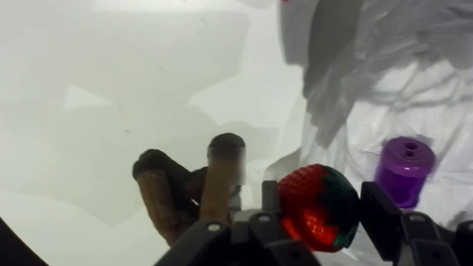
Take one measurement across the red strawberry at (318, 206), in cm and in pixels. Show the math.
Physical size ≈ 4.4 cm
Edge pixels: (314, 164), (324, 251)
Size in pixels = sqrt((324 - 314)^2 + (251 - 164)^2) = 88 px
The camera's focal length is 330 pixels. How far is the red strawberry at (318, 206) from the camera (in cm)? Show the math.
Depth = focal length * physical size / size in pixels = 330 * 4.4 / 88 = 16.5 cm
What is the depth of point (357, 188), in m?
0.344
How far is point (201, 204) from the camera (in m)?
0.296
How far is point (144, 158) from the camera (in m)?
0.317
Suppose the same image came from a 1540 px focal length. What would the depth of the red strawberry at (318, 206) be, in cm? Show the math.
Depth = focal length * physical size / size in pixels = 1540 * 4.4 / 88 = 77.0 cm
